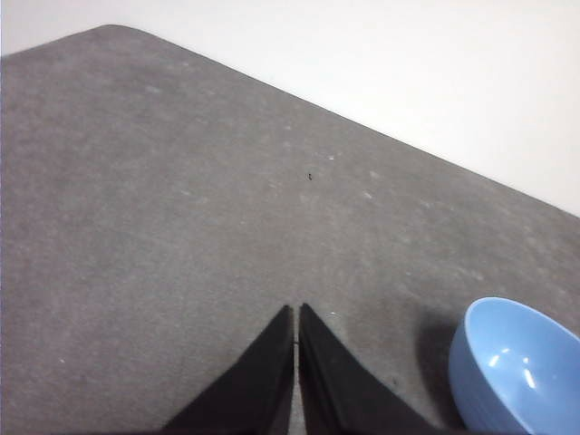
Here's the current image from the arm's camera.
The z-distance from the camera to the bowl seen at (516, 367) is 0.314 m.
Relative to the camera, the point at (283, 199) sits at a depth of 0.413 m.
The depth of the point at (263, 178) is 0.433 m.
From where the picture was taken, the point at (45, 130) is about 0.347 m away.
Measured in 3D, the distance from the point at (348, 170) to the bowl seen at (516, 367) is 0.301 m.
